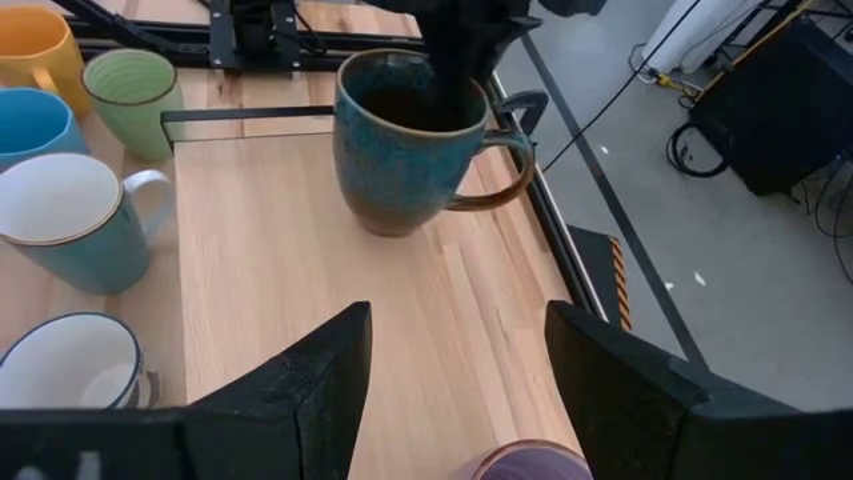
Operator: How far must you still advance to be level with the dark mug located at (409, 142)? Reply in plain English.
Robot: I'd say 15.7 cm.
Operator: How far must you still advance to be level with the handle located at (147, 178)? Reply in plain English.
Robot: I'd say 30.1 cm.
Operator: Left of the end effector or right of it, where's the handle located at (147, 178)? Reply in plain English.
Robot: Left, as far as I can tell.
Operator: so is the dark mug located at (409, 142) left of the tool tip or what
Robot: Yep
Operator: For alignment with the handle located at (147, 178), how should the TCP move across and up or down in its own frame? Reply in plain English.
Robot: It's 26.9 cm left and 2.8 cm down in the gripper's frame.
